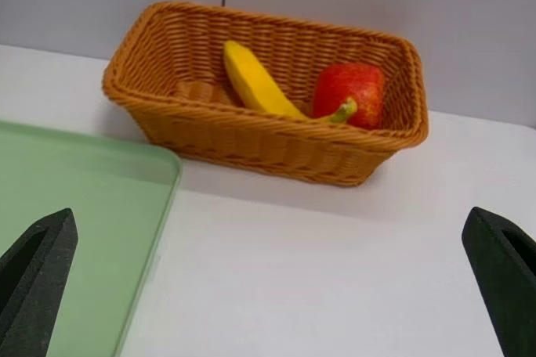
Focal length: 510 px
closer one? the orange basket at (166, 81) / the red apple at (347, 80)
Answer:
That's the red apple.
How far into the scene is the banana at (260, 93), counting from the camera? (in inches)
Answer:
Maybe 20.5 in.
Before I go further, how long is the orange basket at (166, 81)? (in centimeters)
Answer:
Roughly 29.0 cm.
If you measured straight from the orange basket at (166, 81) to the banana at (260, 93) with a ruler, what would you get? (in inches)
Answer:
Best guess: 4.6 in.
